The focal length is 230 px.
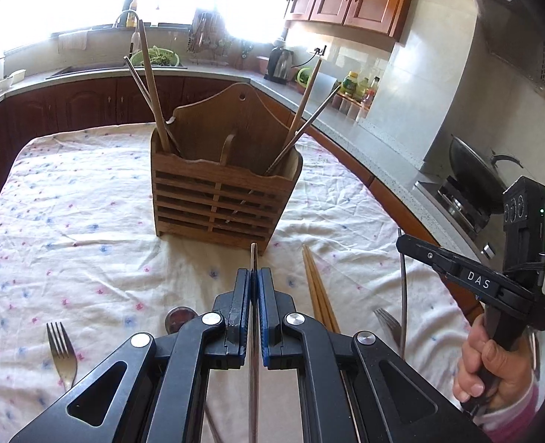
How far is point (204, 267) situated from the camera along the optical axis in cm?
25.3

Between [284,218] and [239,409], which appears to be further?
[284,218]

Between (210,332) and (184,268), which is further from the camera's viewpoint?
(184,268)

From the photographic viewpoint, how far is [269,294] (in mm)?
88

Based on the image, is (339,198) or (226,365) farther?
(339,198)

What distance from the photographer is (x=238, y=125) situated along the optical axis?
0.239m

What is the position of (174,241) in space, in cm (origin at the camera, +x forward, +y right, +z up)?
(26.4, -11.9, -2.5)

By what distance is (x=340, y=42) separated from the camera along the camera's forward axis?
113.1cm

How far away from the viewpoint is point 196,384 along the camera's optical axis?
4.5cm

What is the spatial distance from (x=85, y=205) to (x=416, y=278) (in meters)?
0.558

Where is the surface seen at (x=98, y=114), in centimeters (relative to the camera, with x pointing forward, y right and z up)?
(81.9, -86.3, 54.4)

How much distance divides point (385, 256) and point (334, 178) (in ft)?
0.754

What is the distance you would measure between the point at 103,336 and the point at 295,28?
2204 mm

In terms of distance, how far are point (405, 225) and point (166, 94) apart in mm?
1173

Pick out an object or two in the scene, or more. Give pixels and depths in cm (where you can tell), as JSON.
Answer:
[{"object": "wooden slatted utensil holder", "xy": [221, 199], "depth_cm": 23.5}, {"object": "wok", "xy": [474, 168]}, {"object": "fork", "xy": [60, 351]}, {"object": "metal chopstick", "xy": [254, 259]}]

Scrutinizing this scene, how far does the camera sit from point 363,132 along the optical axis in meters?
0.846

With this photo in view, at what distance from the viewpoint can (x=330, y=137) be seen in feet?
2.291

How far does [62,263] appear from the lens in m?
0.178
